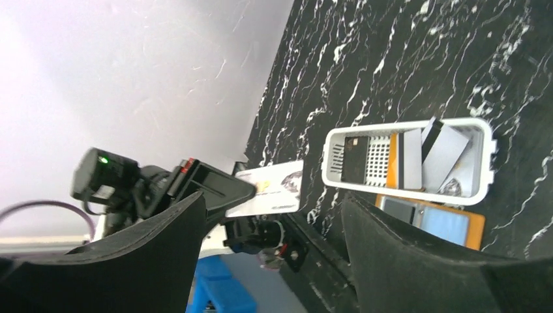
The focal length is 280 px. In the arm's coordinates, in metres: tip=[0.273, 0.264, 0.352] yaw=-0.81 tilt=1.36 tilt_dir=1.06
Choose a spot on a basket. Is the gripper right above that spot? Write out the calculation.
Basket: pixel (473, 126)
Going straight down, the gripper lands at: (503, 225)
Offset right in the image ≈ 0.006 m (measured in the arm's xy plane; from this camera angle, the point appears left of the landing spot)
Offset up in the image ≈ 0.118 m
Image right, in the arm's axes = (cos(yaw), sin(yaw)) = (cos(-0.81), sin(-0.81)) = (0.689, -0.724)
Image up, in the arm's axes = (-sin(yaw), cos(yaw)) = (0.724, 0.689)
Move = offset right × image right + offset up × image up = 0.006 × (0.689, -0.724) + 0.118 × (0.724, 0.689) = (0.090, 0.077) m
Goal = tip + move = (0.273, 0.264) + (0.090, 0.077) = (0.363, 0.341) m
Distance to move = √(0.090² + 0.077²) = 0.118 m
Lined up (within 0.02 m)? 0.118 ≥ 0.02, so no
